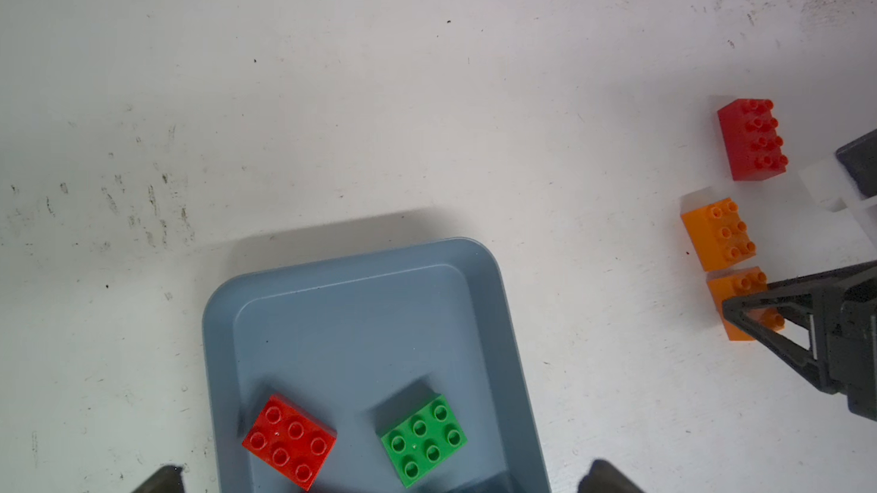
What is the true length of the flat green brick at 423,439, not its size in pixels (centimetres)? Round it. 5
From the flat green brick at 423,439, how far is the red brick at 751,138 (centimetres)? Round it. 36
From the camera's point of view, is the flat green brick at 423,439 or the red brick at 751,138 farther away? red brick
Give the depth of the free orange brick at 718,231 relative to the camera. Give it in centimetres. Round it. 31
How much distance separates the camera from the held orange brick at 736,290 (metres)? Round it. 0.32
